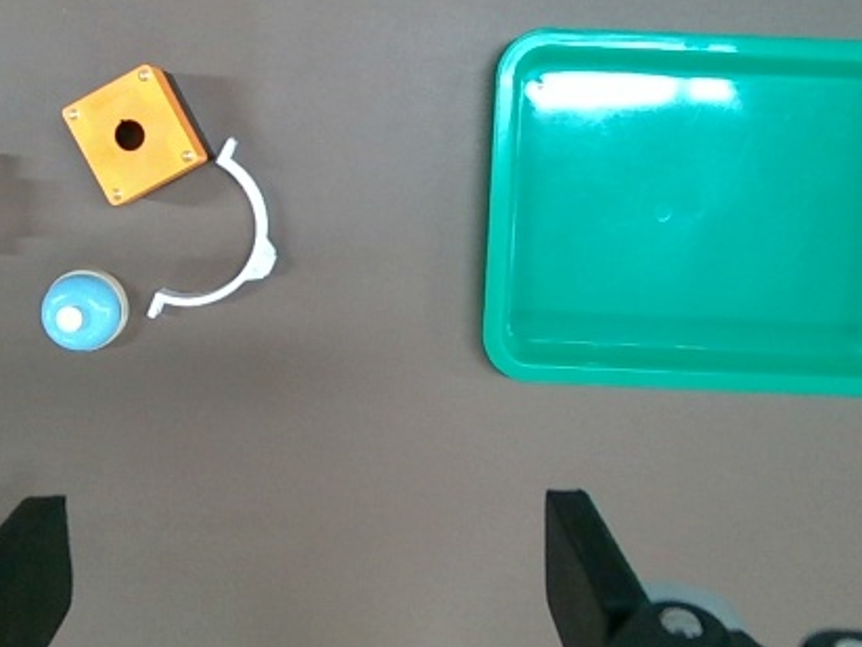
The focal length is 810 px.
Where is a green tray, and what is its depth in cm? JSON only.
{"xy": [524, 336], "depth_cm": 63.3}
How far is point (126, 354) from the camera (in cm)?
64.8
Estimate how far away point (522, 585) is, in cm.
65.3
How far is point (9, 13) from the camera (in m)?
0.629
